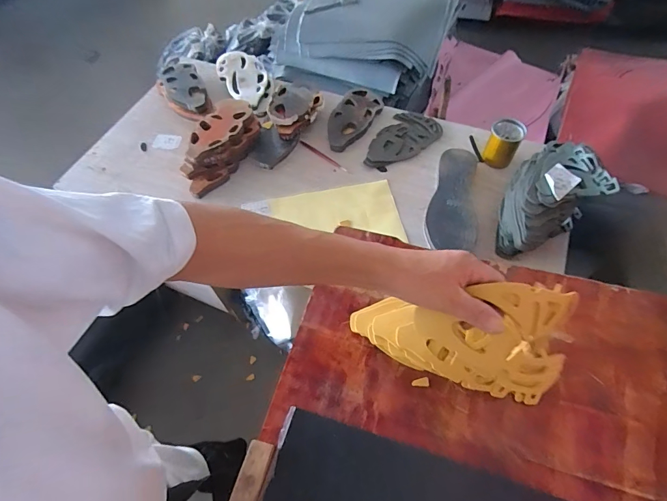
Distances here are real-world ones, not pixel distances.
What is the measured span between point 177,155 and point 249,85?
0.948 ft

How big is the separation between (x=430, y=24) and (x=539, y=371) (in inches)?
61.03

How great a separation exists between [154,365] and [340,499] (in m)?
1.199

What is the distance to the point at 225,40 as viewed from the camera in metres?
2.155

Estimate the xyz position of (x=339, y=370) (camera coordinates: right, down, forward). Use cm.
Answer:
(0.8, 17.7, 55.5)

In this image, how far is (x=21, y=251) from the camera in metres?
0.236

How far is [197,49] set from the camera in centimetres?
217.7

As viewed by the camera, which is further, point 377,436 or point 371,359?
point 371,359

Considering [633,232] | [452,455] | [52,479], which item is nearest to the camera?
[52,479]

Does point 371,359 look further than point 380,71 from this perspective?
No

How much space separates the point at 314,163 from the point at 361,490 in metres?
0.715

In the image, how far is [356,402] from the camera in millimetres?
528

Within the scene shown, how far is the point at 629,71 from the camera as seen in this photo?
1.465 meters

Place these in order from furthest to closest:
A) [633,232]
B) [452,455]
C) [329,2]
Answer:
1. [329,2]
2. [633,232]
3. [452,455]

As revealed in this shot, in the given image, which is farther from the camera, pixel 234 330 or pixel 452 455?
pixel 234 330

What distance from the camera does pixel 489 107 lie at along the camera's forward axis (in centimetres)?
176.7

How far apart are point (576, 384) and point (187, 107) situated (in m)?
1.078

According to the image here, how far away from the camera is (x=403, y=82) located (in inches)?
59.02

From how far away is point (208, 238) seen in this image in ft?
1.204

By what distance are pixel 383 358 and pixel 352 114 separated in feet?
2.296

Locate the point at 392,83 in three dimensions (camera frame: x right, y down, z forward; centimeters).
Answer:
(23.7, -67.0, 151.1)

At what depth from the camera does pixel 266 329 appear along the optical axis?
117.8cm

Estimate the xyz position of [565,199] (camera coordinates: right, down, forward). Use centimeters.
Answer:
(41.3, -9.0, 66.9)
